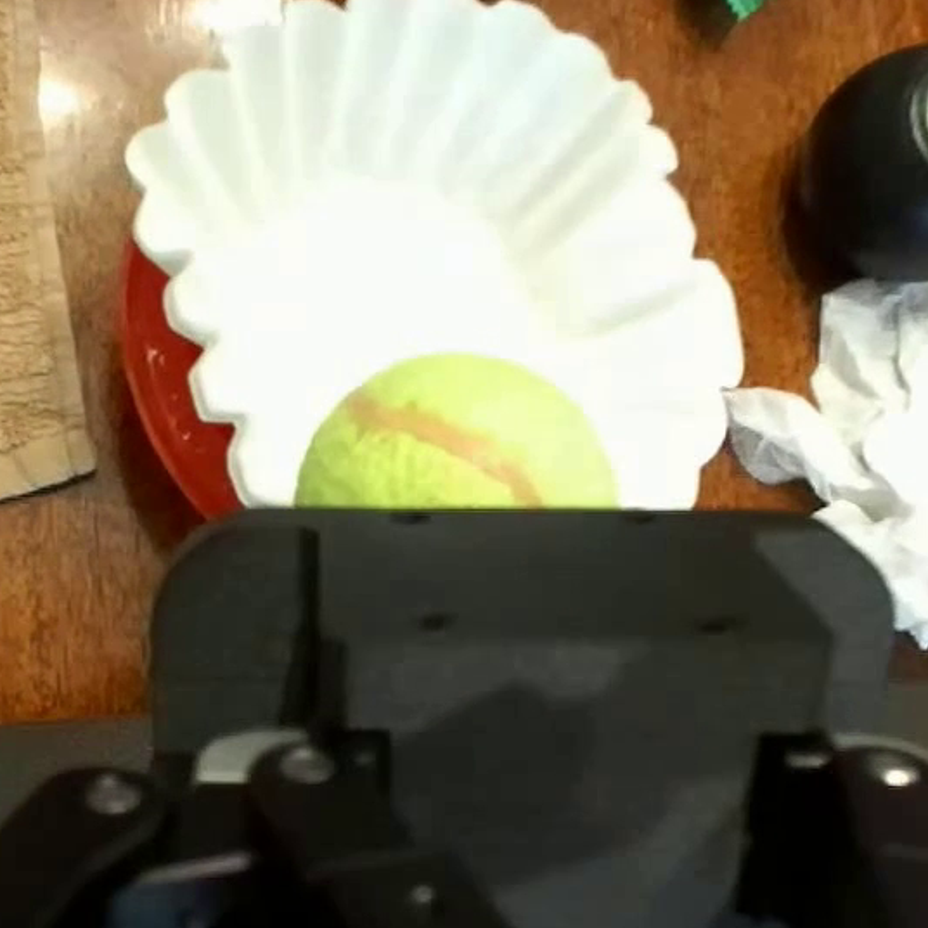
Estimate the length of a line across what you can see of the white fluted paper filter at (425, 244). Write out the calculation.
True size ~ 13.1 cm
Endpoints: (135, 242), (694, 247)
Apparent size = sqrt((694 - 135)**2 + (247 - 242)**2) = 559 px
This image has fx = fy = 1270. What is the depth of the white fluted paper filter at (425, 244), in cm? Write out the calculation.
Distance from the camera = focal length * true size / apparent size = 1270 * 13.1 / 559 = 29.8 cm
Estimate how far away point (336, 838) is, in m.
0.11
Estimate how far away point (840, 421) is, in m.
0.39
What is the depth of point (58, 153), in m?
0.36
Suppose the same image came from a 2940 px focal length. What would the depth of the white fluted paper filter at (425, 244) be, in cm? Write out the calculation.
Distance from the camera = focal length * true size / apparent size = 2940 * 13.1 / 559 = 68.9 cm
